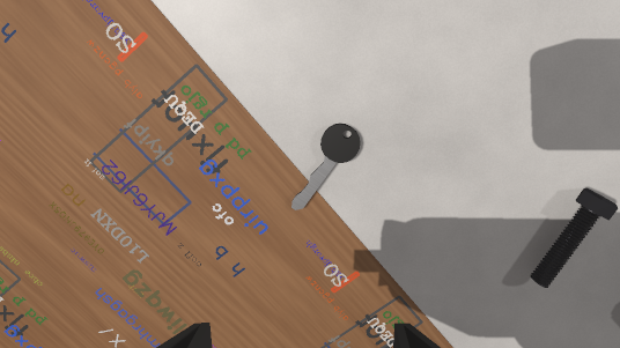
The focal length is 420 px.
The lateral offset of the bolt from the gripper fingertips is 12 centimeters right.
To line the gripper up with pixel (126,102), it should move 9 centimeters left and 4 centimeters up.
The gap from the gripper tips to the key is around 11 centimeters.
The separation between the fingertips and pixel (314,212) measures 11 centimeters.
